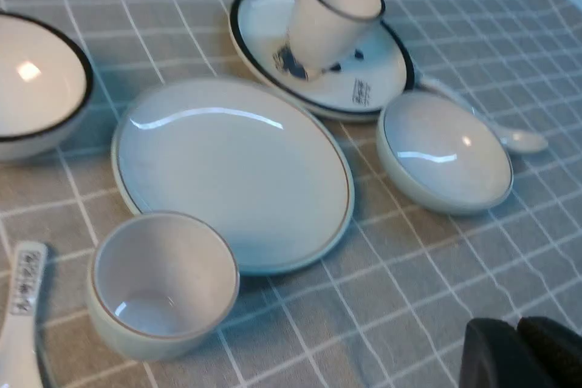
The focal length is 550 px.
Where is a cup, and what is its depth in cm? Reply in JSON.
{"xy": [164, 270], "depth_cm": 32.0}
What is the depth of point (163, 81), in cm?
44.4
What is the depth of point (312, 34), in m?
0.470
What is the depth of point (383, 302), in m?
0.400
